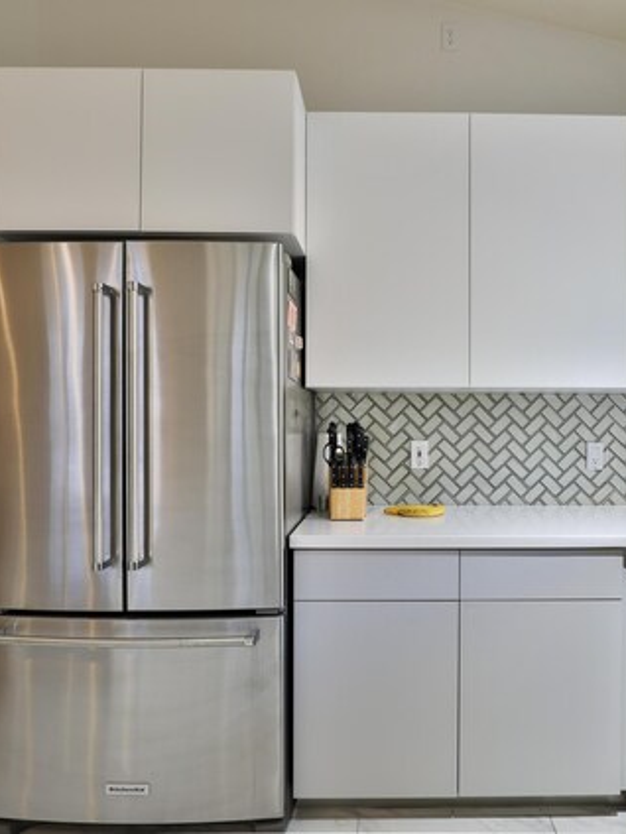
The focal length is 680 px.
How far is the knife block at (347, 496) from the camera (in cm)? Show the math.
Edges: (364, 470), (363, 519)
Physical size ≈ 17.0 cm
Apparent size = √((364 - 363)² + (519 - 470)²) = 49 px
Depth = focal length × physical size / apparent size = 680 × 17.0 / 49 = 235.9 cm
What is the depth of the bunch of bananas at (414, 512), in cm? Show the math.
Edges: (384, 510), (445, 511)
Physical size ≈ 22.1 cm
Apparent size = √((445 - 384)² + (511 - 510)²) = 61 px
Depth = focal length × physical size / apparent size = 680 × 22.1 / 61 = 246.4 cm
